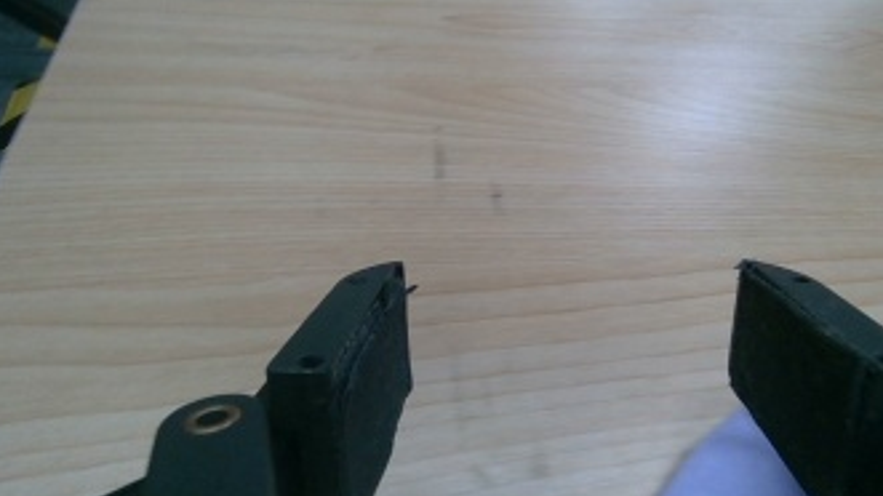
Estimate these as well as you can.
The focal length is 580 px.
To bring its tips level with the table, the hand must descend 0.07 m.
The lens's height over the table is 0.16 m.
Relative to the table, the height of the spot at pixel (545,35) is 0.00 m.
